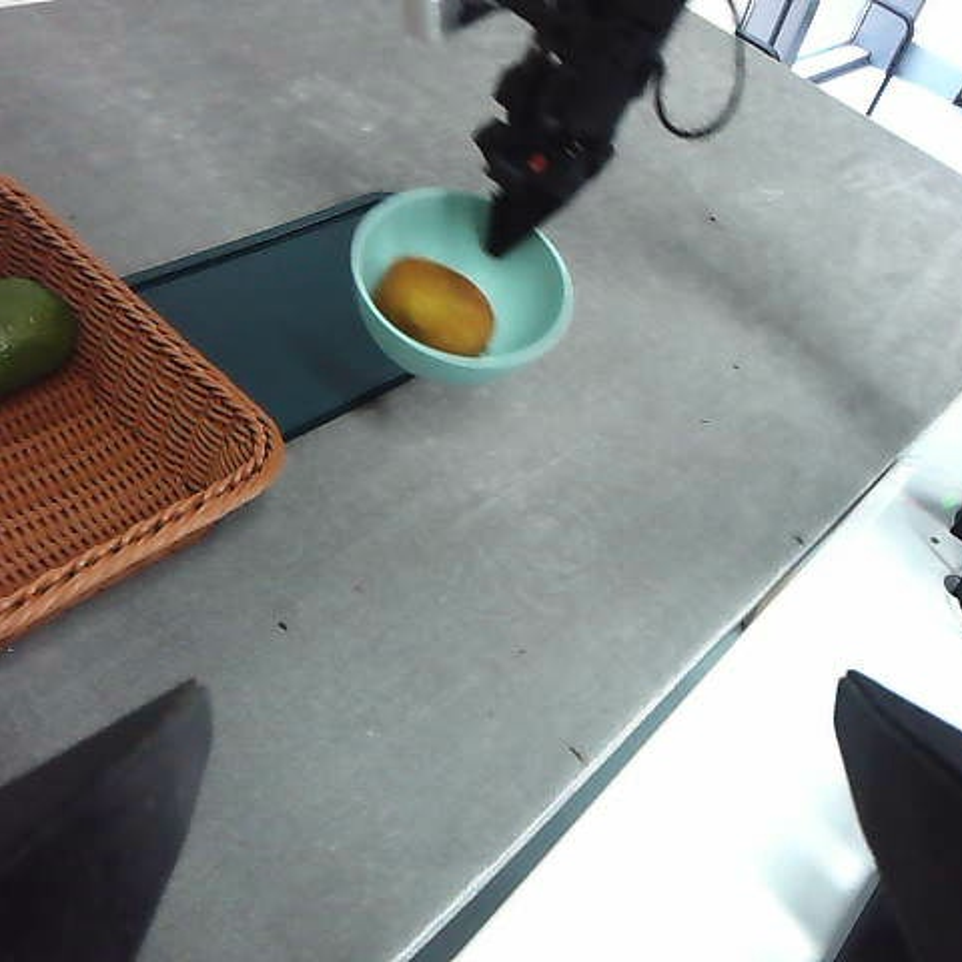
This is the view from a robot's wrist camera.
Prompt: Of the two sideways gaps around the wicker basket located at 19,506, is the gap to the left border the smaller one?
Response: Yes.

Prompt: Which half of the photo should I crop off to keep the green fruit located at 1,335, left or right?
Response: Right.

